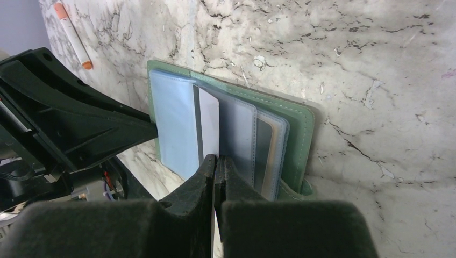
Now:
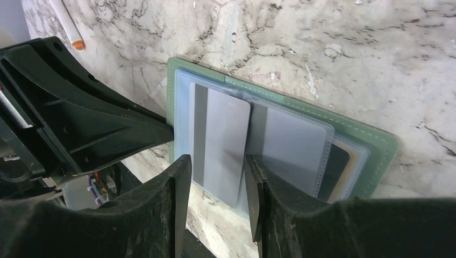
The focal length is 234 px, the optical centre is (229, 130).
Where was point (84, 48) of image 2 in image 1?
[92, 67]
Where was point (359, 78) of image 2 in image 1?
[280, 84]
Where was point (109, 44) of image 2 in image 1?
[109, 63]
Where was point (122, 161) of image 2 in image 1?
[126, 166]
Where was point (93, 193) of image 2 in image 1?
[108, 197]
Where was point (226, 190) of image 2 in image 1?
hidden
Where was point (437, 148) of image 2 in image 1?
[341, 140]
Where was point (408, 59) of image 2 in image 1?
[310, 66]
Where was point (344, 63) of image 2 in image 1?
[268, 71]
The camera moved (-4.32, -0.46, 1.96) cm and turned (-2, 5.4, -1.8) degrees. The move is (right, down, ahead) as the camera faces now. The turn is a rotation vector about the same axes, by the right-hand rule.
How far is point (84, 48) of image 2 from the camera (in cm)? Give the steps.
Same point in image 1: (92, 67)
Lens distortion: small
Corrected for the turn = (92, 67) rotated by (2, -5.4, 1.8) degrees = (61, 49)
Disparity in x = 61 − 84 = -23 px
Pixels from centre = 61 − 229 = -168 px
Depth = (focal length × move right − pixels from centre × move ahead) / disparity = (234 × (-4.32) − (-168) × 1.96) / (-23) = (-1010.88 − (-329.28)) / (-23) = -681.6 / (-23) = 29.6 cm
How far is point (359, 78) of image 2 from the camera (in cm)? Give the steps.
Same point in image 1: (280, 84)
Lens distortion: small
Corrected for the turn = (280, 84) rotated by (2, -5.4, 1.8) degrees = (259, 78)
Disparity in x = 259 − 359 = -100 px
Pixels from centre = 259 − 229 = 30 px
Depth = (focal length × move right − pixels from centre × move ahead) / disparity = (234 × (-4.32) − 30 × 1.96) / (-100) = (-1010.88 − 58.8) / (-100) = -1069.68 / (-100) = 10.7 cm
